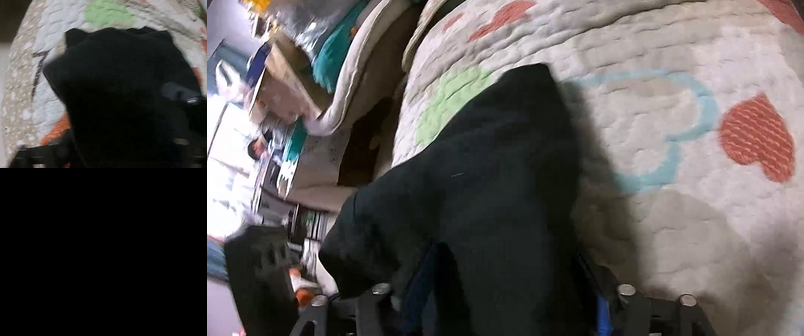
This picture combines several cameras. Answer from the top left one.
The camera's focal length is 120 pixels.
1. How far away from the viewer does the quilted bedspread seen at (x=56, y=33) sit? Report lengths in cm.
I'd estimate 14.2 cm.
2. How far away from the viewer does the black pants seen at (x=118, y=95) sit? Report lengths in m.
About 0.114 m.
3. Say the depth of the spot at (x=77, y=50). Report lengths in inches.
4.9 in from the camera.
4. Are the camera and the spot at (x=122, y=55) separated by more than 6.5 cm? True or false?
true
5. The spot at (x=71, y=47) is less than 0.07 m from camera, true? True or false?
false
